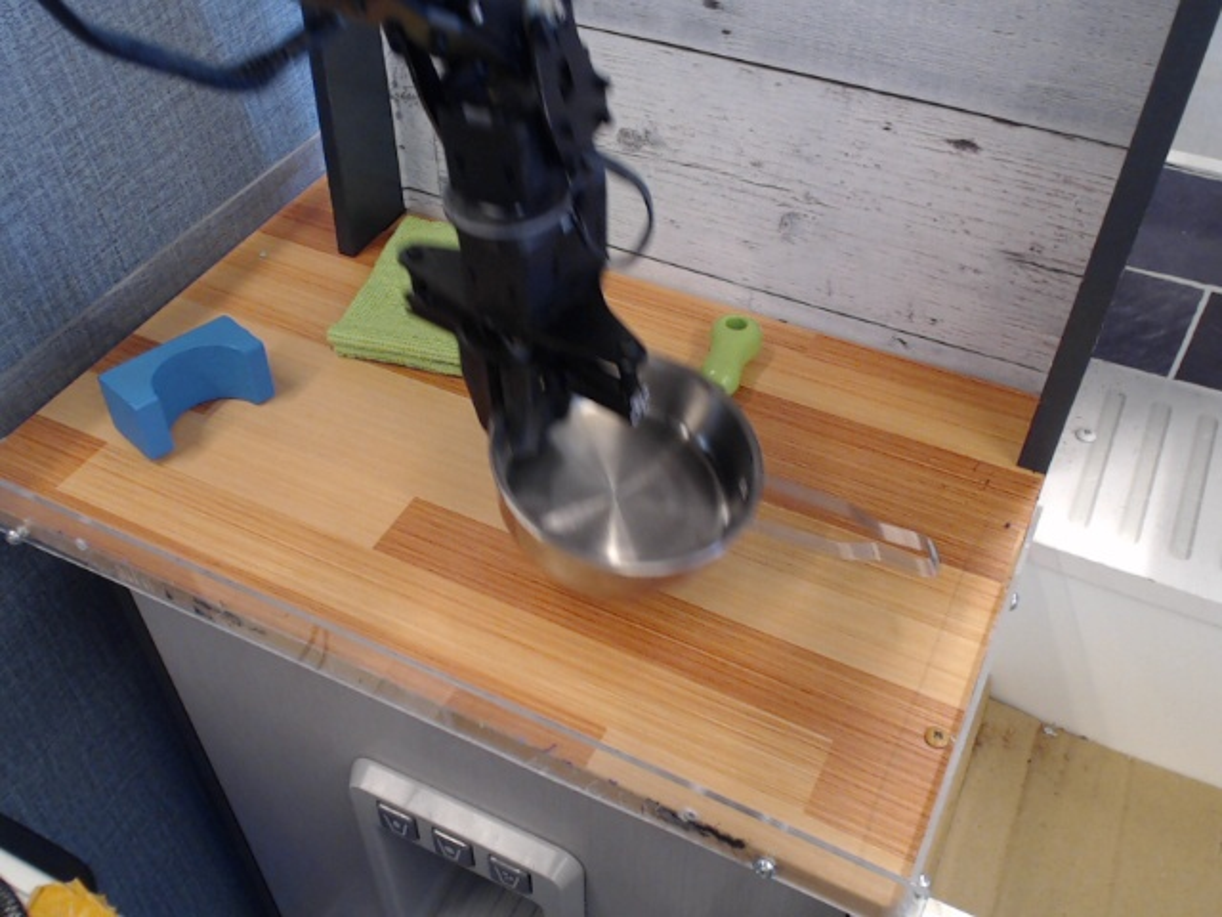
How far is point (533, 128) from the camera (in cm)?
33.1
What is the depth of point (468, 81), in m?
0.34
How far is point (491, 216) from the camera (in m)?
0.35
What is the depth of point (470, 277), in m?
0.38
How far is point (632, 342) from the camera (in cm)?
37.7
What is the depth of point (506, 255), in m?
0.36
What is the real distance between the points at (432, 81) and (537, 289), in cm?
7.1
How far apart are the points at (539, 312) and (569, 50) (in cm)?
8.8
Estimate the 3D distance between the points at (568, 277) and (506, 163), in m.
0.06
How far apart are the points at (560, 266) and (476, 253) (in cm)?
2.8
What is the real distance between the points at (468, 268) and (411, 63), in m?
0.07
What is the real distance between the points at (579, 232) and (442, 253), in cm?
5.8
